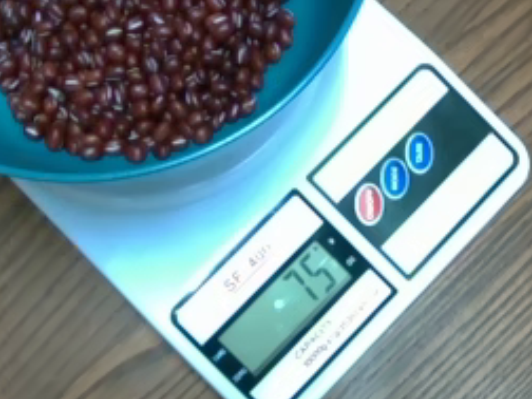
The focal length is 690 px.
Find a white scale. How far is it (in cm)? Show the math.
Position in the image: (273, 243)
Endpoints: (143, 316), (419, 40)
Size in the image = sqrt((419 - 143)^2 + (316 - 40)^2) = 390 px
True size ≈ 15.3 cm
Distance = focal length * true size / size in the image = 690 * 15.3 / 390 = 27.1 cm
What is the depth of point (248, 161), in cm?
26.2
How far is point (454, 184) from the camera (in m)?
0.27
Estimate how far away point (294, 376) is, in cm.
25.5
